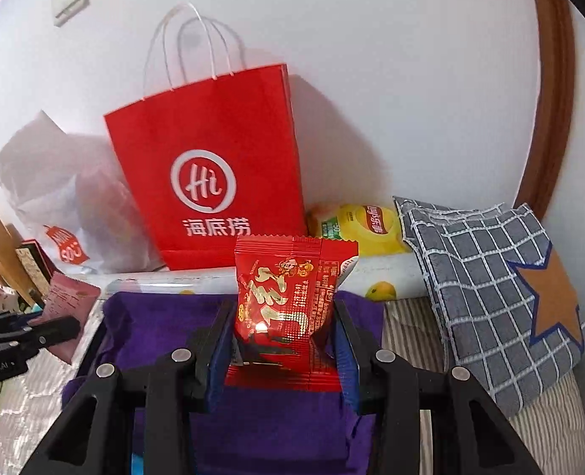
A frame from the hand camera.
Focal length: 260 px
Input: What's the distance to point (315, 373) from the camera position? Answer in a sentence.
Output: Relative to the camera, point (315, 373) sits at a depth of 3.8 inches.
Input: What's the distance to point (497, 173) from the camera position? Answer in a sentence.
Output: Relative to the camera, point (497, 173) sits at a depth of 14.2 inches.
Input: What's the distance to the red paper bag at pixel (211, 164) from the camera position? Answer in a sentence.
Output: Relative to the camera, the red paper bag at pixel (211, 164) sits at a depth of 10.7 inches.
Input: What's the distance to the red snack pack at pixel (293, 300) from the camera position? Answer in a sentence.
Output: Relative to the camera, the red snack pack at pixel (293, 300) sits at a depth of 3.9 inches.
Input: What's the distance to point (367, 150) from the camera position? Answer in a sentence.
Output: Relative to the camera, point (367, 150) sits at a depth of 14.4 inches.
